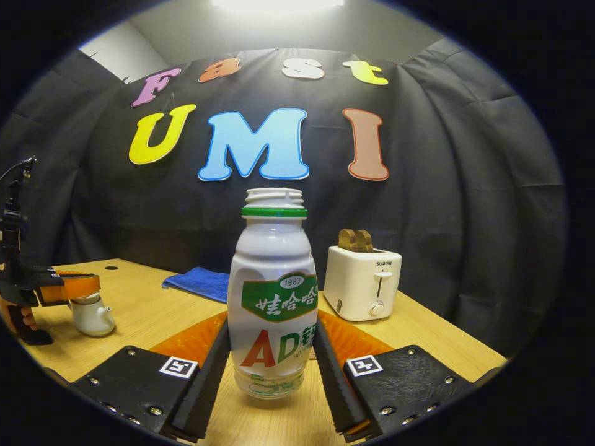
In terms of depth, which comes first from the camera: the toaster @ <362, 282> or the spot at pixel <238, 118>?
The toaster @ <362, 282> is nearer.
In terms of depth, which comes first from the camera: the spot at pixel <392, 340> or the spot at pixel <367, 165>?
The spot at pixel <392, 340> is nearer.
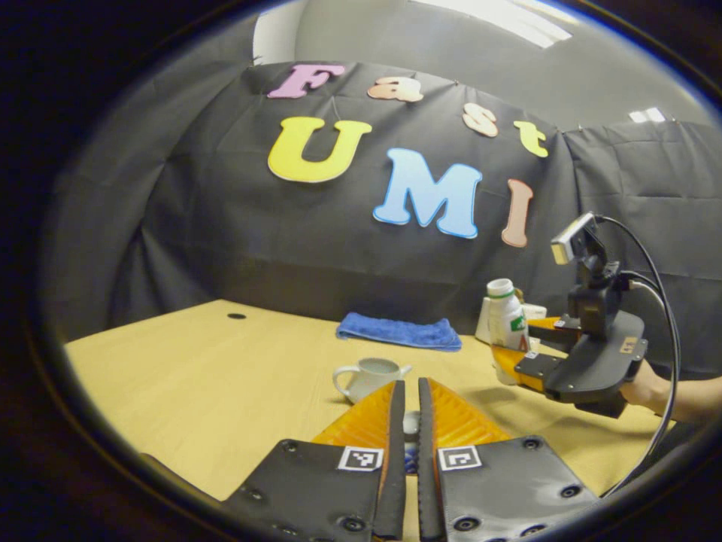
In terms of depth, which comes first from the camera: the spot at pixel <313, 365> or the spot at pixel <396, 188>?
The spot at pixel <313, 365> is nearer.
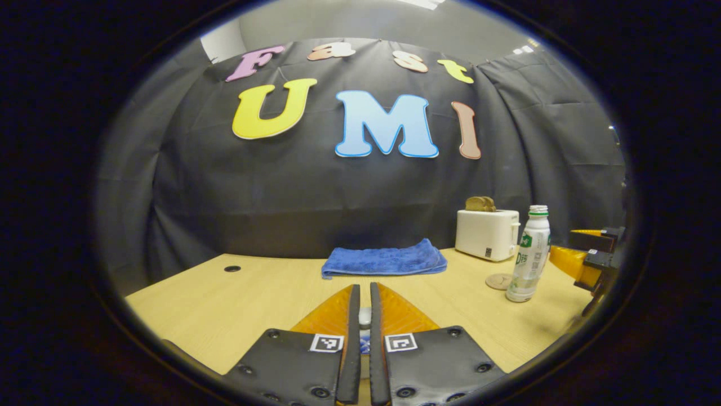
In terms of depth, which comes first from the camera: the spot at pixel <354, 198> or the teapot lid @ <365, 317>?
The teapot lid @ <365, 317> is nearer.
